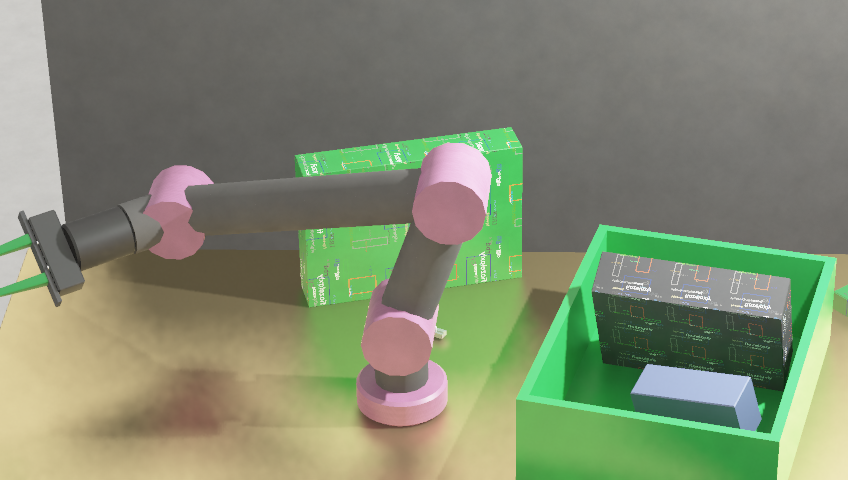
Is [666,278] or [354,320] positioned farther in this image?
[354,320]

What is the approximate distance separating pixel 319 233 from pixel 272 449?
33.5 cm

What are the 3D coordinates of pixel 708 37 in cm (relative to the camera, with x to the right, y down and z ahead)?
(39.8, -28.3, 336.3)

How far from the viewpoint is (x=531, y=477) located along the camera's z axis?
9.087ft

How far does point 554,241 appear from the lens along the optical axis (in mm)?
3547

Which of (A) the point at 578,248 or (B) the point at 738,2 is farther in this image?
(A) the point at 578,248

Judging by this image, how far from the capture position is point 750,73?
339.0 centimetres

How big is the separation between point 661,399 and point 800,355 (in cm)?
18.2

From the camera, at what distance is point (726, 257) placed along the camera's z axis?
299.9cm

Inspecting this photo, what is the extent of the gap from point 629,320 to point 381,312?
0.990 feet

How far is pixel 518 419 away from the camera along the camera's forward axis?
273.3 cm

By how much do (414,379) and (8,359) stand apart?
0.53 meters

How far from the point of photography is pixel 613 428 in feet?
8.86

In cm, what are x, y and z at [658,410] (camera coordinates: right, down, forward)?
(26.7, 19.4, 274.2)

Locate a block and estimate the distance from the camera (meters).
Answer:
(697,397), 2.707 meters

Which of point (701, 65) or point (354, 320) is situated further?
point (701, 65)

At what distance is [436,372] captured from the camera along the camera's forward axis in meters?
2.92

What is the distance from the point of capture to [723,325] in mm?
2836
